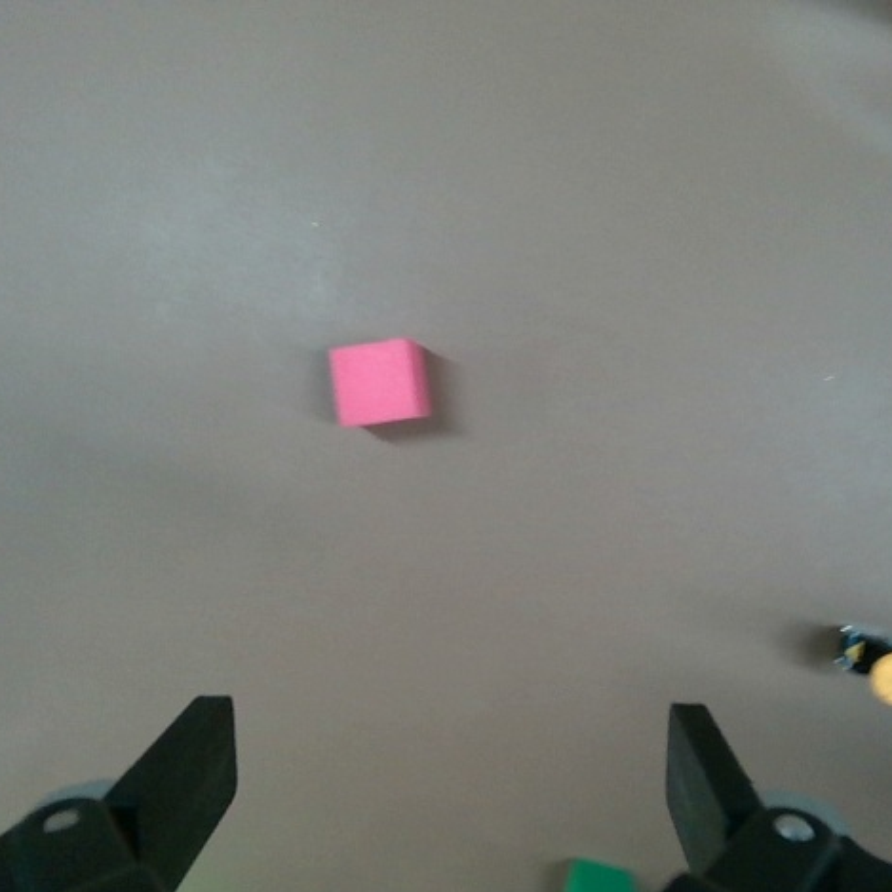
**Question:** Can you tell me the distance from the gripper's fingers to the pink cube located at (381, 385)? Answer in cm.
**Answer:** 41.3 cm

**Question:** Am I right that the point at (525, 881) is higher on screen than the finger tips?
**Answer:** no

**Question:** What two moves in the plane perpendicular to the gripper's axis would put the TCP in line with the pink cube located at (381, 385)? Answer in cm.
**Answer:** 7.8 cm to the left, 8.7 cm up

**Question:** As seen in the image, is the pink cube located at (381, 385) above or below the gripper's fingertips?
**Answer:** above

